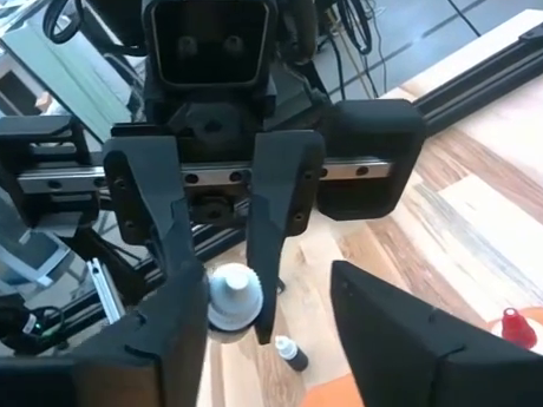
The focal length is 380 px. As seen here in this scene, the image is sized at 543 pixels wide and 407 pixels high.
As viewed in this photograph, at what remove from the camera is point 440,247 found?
414 mm

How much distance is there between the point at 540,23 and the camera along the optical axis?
0.60m

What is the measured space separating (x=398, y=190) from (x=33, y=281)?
212.3 centimetres

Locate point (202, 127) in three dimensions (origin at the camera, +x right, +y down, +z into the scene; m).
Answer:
(-0.031, -0.033, 0.168)

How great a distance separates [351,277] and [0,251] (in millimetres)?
2085

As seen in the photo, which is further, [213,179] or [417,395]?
[213,179]

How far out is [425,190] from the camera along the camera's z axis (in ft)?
1.58

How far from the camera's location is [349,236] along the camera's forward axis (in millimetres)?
489

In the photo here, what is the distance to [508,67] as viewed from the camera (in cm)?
55.1

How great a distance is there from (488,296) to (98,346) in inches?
14.52

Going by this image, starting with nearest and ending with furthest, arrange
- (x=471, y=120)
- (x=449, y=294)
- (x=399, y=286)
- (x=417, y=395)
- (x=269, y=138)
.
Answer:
(x=417, y=395), (x=269, y=138), (x=449, y=294), (x=399, y=286), (x=471, y=120)

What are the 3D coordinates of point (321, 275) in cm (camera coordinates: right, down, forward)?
(5.8, 8.6, 46.4)

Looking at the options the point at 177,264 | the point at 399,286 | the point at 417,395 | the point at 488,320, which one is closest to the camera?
the point at 417,395

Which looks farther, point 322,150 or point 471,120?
point 471,120

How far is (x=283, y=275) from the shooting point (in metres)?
0.49

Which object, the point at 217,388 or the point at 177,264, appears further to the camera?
the point at 217,388

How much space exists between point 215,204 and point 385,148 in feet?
0.28

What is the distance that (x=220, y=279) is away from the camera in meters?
0.10

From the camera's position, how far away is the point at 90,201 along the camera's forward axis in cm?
18.4

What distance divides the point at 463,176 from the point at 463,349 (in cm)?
45.4

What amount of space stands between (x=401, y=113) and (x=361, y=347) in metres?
0.12

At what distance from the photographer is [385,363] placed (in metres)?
0.08

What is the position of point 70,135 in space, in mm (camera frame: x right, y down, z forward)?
(-89, -30, 161)
